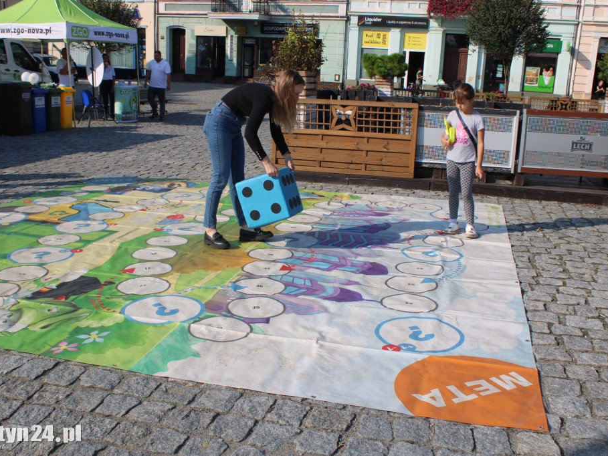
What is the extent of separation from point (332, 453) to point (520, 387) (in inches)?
46.1

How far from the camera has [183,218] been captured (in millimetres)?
6159

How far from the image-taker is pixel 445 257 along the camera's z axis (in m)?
5.22

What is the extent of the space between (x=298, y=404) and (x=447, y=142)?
3.55 m

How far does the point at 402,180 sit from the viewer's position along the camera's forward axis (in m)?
8.29

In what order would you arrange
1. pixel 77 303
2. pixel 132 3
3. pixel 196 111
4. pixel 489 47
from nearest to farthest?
pixel 77 303 < pixel 196 111 < pixel 489 47 < pixel 132 3

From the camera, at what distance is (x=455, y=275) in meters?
4.76

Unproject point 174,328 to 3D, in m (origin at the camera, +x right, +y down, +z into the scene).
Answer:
(-0.81, 0.63, 3.60)

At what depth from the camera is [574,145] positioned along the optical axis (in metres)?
7.87

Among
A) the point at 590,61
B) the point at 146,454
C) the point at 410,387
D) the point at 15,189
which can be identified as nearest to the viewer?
the point at 146,454

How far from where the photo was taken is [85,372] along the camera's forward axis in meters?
3.09

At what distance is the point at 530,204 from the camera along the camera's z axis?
7.63 meters

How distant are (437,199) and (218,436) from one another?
565cm

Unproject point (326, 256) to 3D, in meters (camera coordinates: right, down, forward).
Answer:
(0.19, 0.25, 5.08)

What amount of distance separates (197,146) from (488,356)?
29.1 feet

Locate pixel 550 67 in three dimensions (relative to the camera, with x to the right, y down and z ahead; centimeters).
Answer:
(1238, -809, 2917)

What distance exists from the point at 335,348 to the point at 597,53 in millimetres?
30265

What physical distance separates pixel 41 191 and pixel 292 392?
18.0 ft

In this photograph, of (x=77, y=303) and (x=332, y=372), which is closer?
(x=332, y=372)

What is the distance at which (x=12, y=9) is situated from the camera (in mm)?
14054

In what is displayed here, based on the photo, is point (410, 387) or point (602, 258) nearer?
point (410, 387)

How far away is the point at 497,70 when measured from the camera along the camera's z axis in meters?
30.0

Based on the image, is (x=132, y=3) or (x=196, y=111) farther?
(x=132, y=3)
